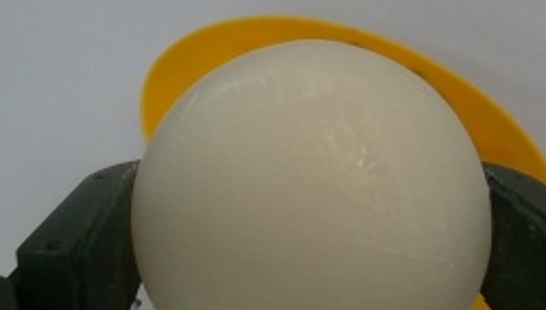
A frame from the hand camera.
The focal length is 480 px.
Locate a cream-white ball and estimate the distance from the camera (cm).
Answer:
[311, 217], 8 cm
